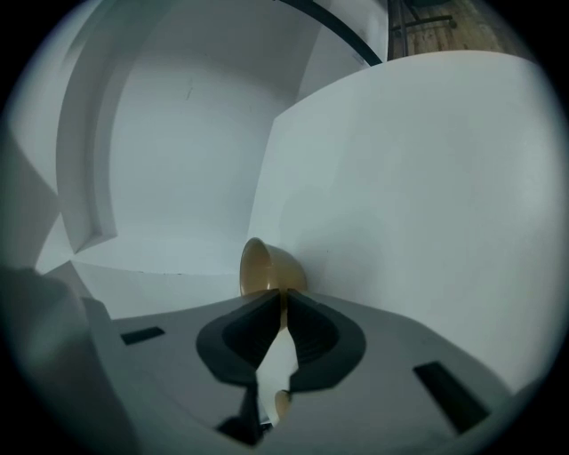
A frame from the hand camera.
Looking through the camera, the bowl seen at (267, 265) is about 17.0 centimeters away.
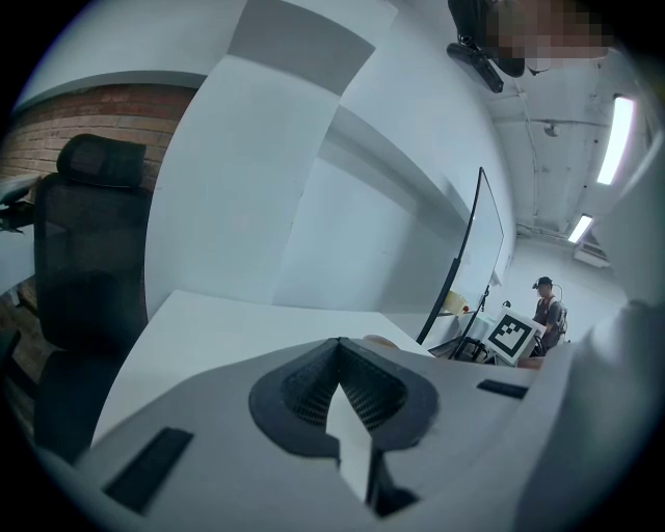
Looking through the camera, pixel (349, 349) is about 9.2 centimeters away.
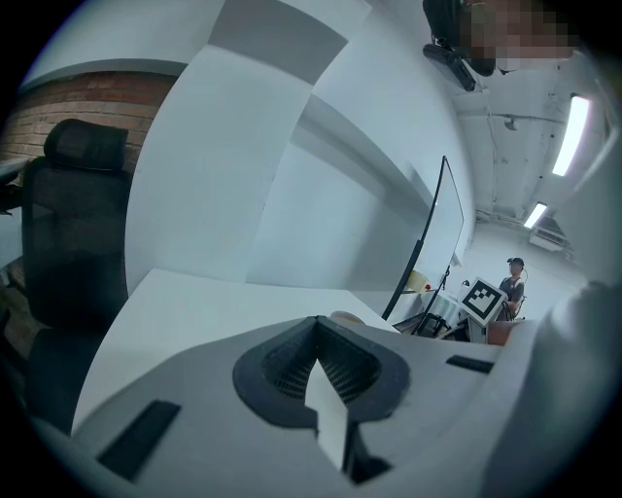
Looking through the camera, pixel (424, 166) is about 79.0 centimeters away.
